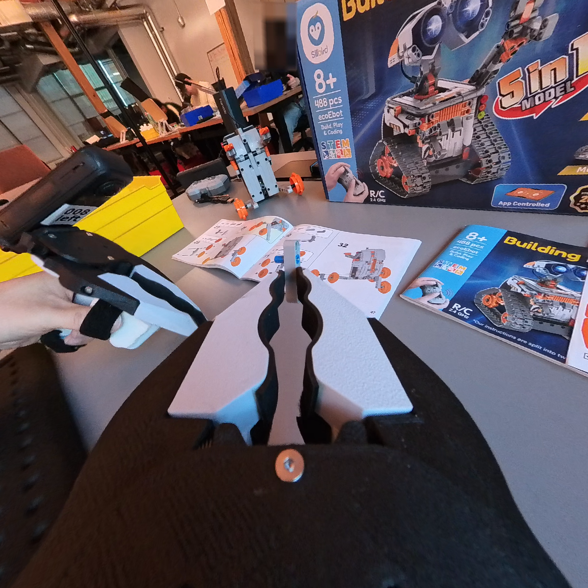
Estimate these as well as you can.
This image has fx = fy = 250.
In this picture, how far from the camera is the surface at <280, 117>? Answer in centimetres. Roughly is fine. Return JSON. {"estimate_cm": 220}
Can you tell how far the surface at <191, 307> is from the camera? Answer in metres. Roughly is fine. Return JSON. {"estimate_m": 0.26}
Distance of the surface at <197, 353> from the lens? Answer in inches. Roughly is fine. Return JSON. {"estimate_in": 3}
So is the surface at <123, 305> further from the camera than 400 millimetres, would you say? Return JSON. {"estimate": false}
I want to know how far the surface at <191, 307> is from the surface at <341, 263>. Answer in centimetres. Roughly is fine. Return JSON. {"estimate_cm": 17}
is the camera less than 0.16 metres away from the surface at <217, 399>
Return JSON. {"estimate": true}
